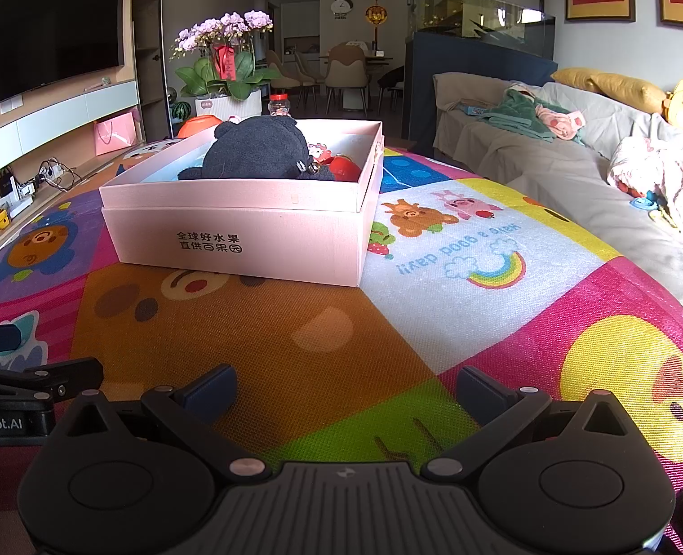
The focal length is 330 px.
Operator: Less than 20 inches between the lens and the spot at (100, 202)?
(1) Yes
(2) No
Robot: 1
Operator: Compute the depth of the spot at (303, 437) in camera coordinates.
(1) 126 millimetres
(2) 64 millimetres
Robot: 1
